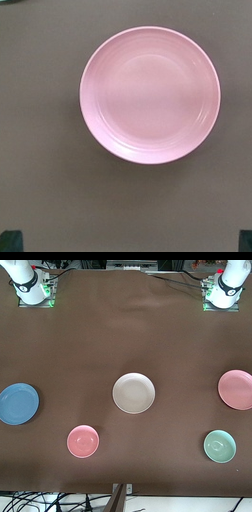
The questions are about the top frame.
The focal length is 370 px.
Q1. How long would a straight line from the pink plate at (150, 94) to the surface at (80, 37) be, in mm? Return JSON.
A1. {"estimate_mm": 130}

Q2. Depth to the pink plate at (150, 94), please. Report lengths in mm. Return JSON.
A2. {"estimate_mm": 534}

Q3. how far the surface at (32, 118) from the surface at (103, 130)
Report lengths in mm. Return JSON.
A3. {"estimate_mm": 112}

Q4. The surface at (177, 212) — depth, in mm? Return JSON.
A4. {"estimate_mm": 585}

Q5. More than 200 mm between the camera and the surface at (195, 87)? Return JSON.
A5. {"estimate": true}

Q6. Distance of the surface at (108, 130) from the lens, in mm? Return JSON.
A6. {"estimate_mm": 547}

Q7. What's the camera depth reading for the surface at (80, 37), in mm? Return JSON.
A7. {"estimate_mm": 524}

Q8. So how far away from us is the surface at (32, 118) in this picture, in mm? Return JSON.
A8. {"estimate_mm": 566}

